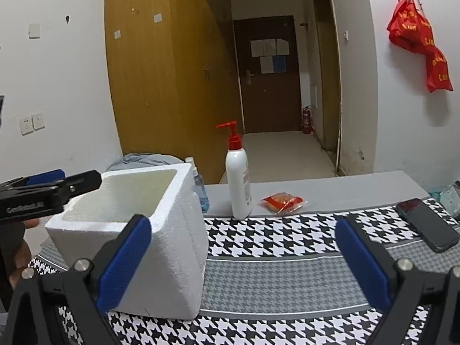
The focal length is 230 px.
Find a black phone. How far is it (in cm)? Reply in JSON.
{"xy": [427, 224], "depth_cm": 31.5}
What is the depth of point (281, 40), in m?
3.512
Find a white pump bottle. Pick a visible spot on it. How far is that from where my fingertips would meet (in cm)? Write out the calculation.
Where the fingertips would meet: at (244, 214), depth ≈ 12.9 cm
White pump bottle: at (239, 183), depth ≈ 43.9 cm
Forward = object depth - fingertip depth = 43.9 - 12.9 = 31.0 cm
Right of the fingertips ≈ -0.8 cm
Down from the fingertips ≈ 2.5 cm
Total distance = √(forward² + right² + down²) = √(31.0² + (-0.8)² + 2.5²) = 31.1 cm
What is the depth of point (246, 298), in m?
0.273
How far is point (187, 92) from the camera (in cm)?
161.9
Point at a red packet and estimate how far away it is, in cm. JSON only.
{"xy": [283, 203], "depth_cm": 46.5}
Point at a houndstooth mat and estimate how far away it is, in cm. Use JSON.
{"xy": [278, 273], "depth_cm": 31.3}
